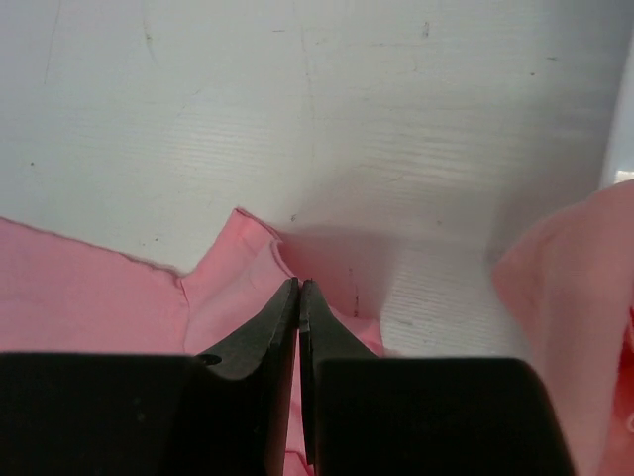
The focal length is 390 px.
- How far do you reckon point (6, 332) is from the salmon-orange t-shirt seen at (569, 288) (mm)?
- about 523 mm
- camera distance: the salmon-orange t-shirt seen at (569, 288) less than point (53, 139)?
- yes
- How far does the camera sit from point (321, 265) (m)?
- about 0.253 m
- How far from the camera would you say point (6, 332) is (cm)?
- about 42.1 cm
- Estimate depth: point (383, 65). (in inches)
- about 8.4 in
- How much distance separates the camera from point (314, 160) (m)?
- about 0.241 m
